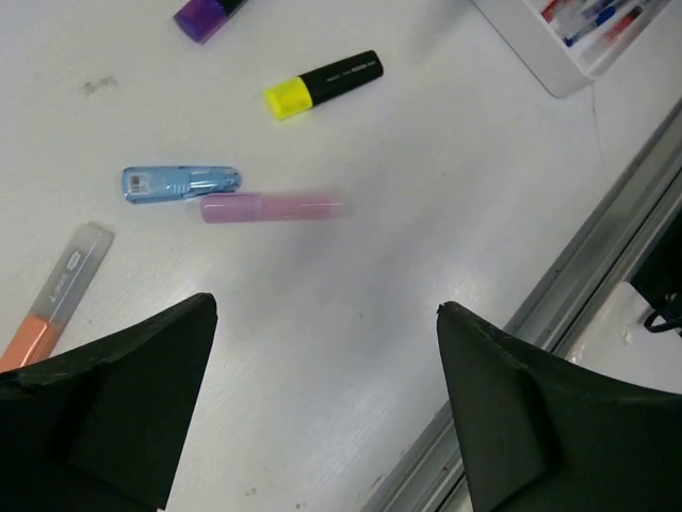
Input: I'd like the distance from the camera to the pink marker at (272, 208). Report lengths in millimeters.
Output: 329 mm
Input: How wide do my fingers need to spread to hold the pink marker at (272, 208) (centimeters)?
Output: 2.3 cm
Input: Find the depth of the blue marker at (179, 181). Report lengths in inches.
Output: 12.4 in
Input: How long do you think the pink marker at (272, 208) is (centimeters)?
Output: 11.5 cm
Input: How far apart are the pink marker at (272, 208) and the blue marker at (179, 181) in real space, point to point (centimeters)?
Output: 7.2 cm
